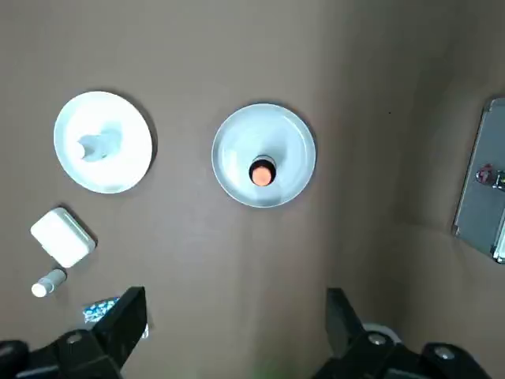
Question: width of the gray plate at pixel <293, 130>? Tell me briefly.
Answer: Best guess: 186 millimetres.

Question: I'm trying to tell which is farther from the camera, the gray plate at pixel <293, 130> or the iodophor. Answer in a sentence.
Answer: The gray plate is deeper.

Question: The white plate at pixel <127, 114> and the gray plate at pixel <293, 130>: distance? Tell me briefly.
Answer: About 297 millimetres apart.

